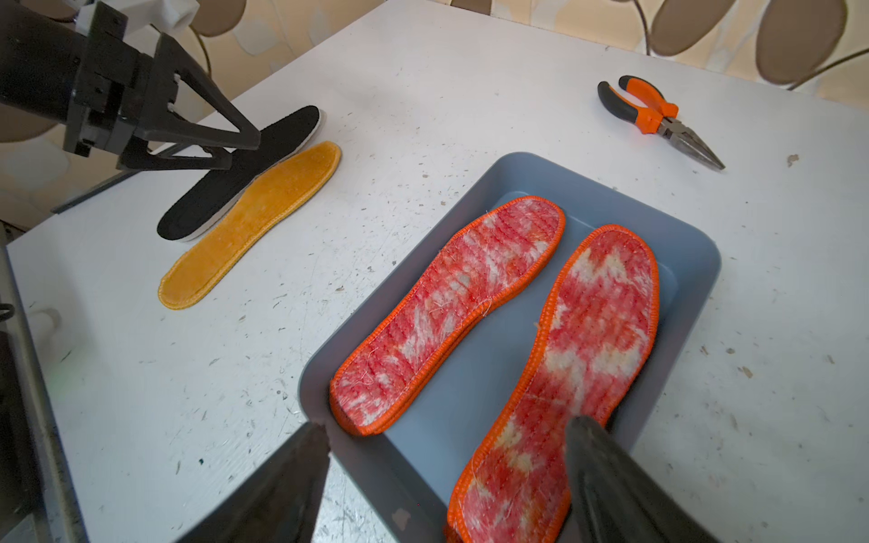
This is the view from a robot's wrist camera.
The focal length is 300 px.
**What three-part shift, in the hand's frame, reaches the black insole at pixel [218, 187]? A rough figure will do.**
0.28 meters left, 0.00 meters up and 0.31 meters forward

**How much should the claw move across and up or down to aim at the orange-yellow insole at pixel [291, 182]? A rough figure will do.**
0.18 meters left and 0.01 meters up

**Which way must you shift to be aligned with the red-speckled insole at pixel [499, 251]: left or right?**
right

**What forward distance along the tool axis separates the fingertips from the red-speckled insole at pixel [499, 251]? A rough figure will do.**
around 0.17 meters

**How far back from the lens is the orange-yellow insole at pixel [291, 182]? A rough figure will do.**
around 0.36 meters

